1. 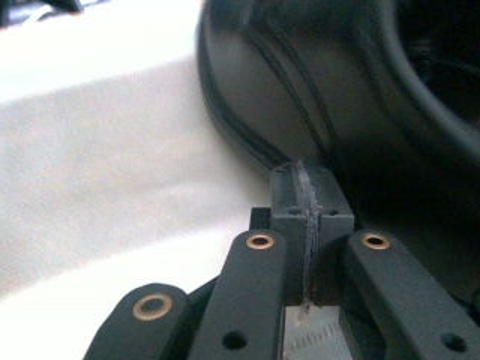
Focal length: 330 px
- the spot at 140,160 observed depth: 17.7 cm
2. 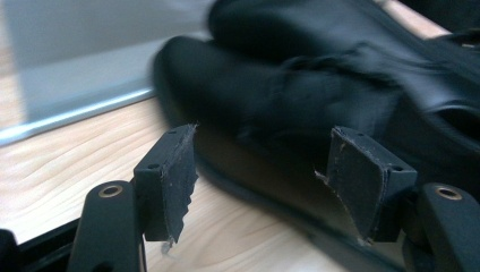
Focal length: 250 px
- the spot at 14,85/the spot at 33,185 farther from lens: The spot at 14,85
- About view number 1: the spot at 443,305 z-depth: 5.1 cm
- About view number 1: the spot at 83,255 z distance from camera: 14.8 cm
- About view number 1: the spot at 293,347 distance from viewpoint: 10.0 cm
